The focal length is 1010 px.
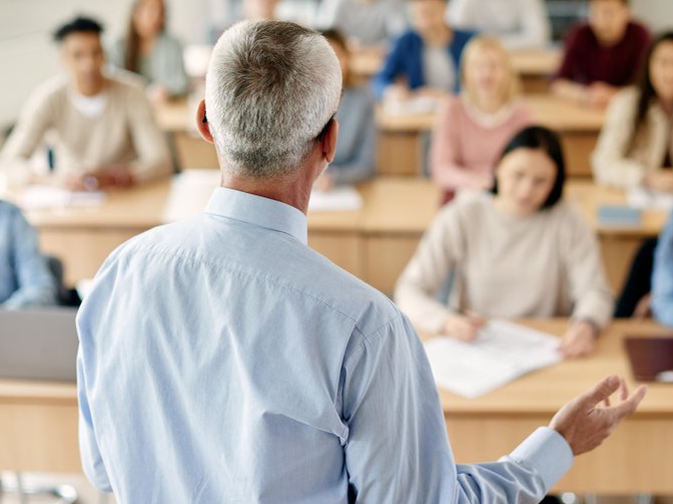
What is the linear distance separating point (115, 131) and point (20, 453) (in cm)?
202

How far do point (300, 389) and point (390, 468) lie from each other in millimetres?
152

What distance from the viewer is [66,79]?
4325 millimetres

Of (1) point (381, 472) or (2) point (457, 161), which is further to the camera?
(2) point (457, 161)

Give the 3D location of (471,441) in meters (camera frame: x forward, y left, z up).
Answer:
(2.36, -0.32, -0.45)

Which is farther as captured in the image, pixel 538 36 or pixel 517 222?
pixel 538 36

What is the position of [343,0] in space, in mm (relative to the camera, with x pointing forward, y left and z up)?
(7264, -47, 1817)

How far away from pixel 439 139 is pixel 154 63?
7.62 feet

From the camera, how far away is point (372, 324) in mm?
1207

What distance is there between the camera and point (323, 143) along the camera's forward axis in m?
1.25

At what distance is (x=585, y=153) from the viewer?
201 inches

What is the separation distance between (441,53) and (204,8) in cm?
421

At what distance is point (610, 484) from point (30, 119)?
2869mm

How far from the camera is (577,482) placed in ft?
7.85

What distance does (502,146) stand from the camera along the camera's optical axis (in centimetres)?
413

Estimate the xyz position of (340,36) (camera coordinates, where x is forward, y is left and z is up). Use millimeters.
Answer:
(4252, -15, 911)

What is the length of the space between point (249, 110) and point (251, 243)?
0.54ft

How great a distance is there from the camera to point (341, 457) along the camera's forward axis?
128 centimetres

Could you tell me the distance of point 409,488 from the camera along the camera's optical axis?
50.2 inches

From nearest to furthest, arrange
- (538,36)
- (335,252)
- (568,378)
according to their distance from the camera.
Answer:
(568,378) → (335,252) → (538,36)

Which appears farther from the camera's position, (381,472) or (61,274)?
(61,274)

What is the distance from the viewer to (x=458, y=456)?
7.78ft

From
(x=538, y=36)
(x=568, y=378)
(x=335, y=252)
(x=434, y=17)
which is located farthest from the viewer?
(x=538, y=36)
